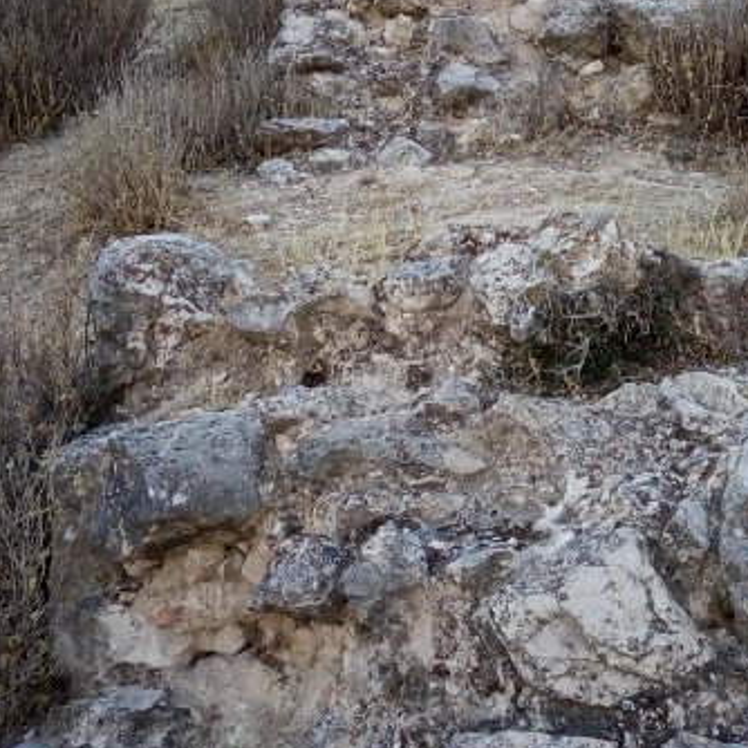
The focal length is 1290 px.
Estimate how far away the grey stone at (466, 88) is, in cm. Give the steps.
Opposite edges: (434, 88), (498, 88)
Actual span: about 26.9 cm
Span in the image = 498 - 434 = 64 px
Depth = focal length * actual span / span in the image = 1290 * 26.9 / 64 = 542.2 cm
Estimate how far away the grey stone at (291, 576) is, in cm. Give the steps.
Opposite edges: (252, 595), (341, 595)
Actual span: about 18.5 cm
Span in the image = 341 - 252 = 89 px
Depth = focal length * actual span / span in the image = 1290 * 18.5 / 89 = 268.1 cm
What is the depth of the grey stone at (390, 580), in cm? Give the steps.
Opposite edges: (344, 600), (421, 541)
Actual span: about 19.7 cm
Span in the image = sqrt((421 - 344)^2 + (600 - 541)^2) = 97 px
Depth = focal length * actual span / span in the image = 1290 * 19.7 / 97 = 262.0 cm
